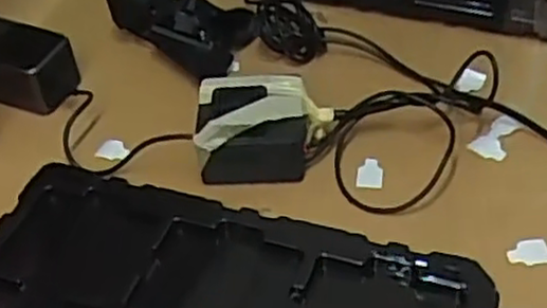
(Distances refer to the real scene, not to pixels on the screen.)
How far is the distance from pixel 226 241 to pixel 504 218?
0.19m

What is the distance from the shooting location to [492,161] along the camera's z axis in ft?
1.81

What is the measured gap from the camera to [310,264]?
50.0 cm

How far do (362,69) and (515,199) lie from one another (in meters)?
0.17

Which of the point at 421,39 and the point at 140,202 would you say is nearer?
the point at 140,202

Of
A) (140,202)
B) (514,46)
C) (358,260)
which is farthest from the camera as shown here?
(514,46)

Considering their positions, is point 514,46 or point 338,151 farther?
point 514,46

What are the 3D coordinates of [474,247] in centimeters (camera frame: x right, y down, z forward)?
(13.1, 6.0, 50.1)

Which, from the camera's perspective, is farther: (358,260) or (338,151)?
(338,151)

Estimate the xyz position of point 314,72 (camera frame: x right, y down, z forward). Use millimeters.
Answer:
(34, -68, 636)

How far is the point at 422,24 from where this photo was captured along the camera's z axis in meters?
0.66

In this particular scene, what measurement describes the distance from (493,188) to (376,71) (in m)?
0.15

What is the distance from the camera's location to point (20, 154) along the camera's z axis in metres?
0.61

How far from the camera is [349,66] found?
25.15 inches

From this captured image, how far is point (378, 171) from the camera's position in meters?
0.56

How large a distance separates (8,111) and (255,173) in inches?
8.90

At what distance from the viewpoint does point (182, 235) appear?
1.700 ft

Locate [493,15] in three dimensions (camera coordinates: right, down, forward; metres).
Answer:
(0.185, -0.117, 0.640)

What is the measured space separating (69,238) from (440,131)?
11.18 inches

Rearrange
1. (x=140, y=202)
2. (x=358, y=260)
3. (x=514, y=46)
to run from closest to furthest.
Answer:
(x=358, y=260) → (x=140, y=202) → (x=514, y=46)

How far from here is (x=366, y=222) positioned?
51.5 cm

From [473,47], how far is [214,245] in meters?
0.29

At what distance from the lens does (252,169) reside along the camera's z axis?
552mm
